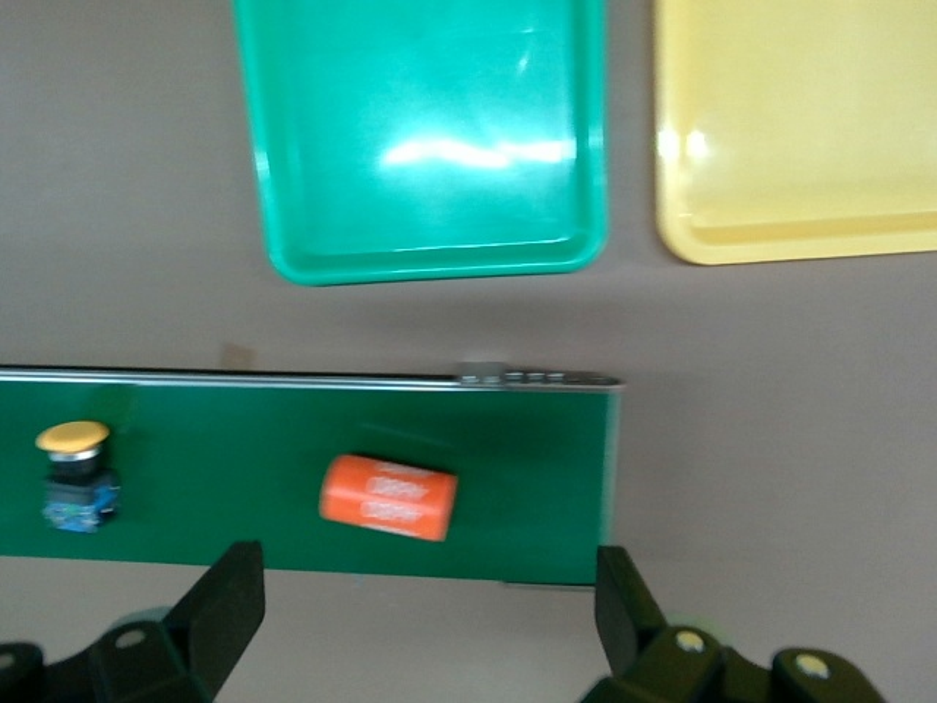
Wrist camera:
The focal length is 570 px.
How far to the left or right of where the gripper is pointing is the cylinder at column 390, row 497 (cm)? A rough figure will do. left: 4 cm
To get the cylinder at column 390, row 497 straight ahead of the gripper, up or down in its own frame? down
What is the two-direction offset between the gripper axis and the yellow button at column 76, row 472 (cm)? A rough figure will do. left: 27 cm, down: 5 cm
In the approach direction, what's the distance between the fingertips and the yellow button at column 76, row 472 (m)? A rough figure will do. 0.24 m
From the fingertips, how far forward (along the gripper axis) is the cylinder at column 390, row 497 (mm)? 220 mm
